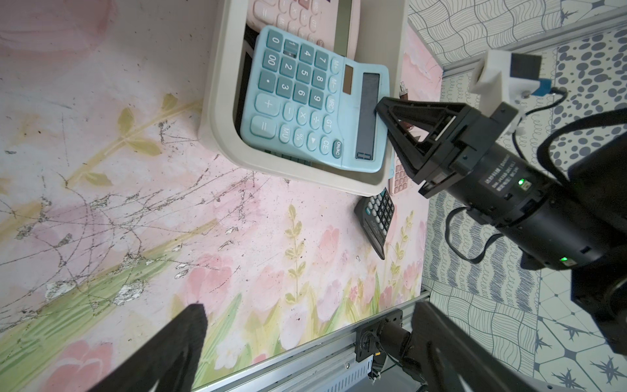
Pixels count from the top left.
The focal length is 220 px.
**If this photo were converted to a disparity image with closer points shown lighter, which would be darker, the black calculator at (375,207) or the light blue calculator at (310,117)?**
the black calculator

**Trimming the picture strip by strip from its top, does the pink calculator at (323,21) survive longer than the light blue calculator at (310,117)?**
no

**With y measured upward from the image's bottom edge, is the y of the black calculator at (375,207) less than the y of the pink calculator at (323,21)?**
yes

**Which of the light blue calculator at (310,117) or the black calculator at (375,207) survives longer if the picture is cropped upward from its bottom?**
the light blue calculator

